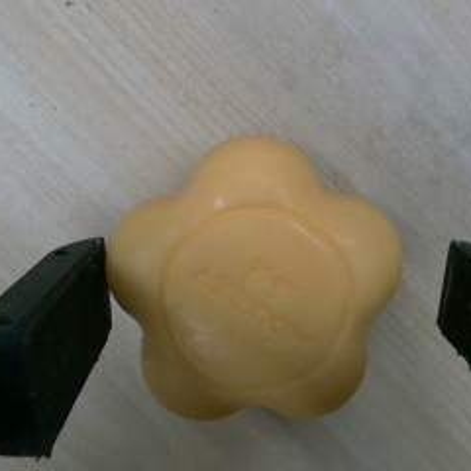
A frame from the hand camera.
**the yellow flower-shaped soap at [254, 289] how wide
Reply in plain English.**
In reality, the yellow flower-shaped soap at [254, 289] is 5.4 cm wide.

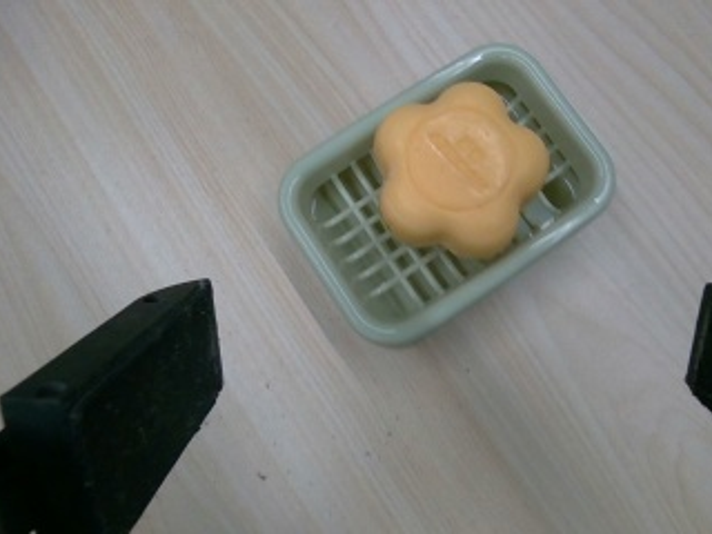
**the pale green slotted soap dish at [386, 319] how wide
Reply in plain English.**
In reality, the pale green slotted soap dish at [386, 319] is 11.9 cm wide.

